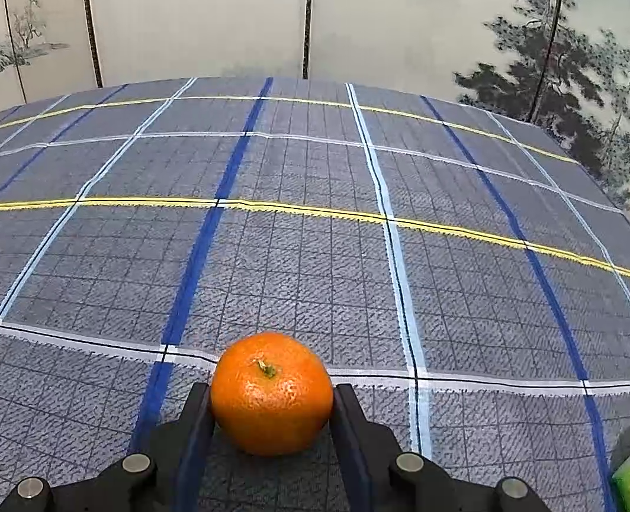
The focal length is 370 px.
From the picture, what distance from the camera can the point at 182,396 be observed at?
4.80 inches

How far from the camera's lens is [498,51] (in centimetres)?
57.8

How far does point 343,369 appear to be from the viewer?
139 mm

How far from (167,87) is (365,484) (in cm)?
48.2

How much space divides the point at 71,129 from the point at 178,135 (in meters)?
0.14

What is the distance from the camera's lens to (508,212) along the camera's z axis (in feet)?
0.82

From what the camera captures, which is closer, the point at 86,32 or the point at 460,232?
the point at 460,232

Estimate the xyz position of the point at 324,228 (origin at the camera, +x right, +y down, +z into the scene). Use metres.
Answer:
(0.005, -0.016, 0.206)

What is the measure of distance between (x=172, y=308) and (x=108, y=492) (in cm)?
10.5

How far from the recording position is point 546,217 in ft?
0.85

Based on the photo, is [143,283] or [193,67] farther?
[193,67]

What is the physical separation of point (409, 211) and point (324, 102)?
21.0cm

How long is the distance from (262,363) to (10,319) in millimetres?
143

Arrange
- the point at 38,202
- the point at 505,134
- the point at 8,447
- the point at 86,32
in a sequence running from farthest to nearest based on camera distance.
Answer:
the point at 86,32
the point at 505,134
the point at 38,202
the point at 8,447

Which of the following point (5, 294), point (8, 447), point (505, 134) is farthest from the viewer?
point (505, 134)

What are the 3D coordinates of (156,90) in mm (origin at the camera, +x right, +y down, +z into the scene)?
(-195, -219, 401)

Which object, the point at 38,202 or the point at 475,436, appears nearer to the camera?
the point at 475,436

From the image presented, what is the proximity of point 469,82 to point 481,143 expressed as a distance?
40.0cm

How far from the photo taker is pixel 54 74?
2.419 ft

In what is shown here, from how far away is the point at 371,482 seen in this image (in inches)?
2.69

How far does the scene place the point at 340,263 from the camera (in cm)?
18.6

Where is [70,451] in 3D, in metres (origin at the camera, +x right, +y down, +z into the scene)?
(-0.089, 0.070, 0.097)

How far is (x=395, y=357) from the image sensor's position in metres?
0.15
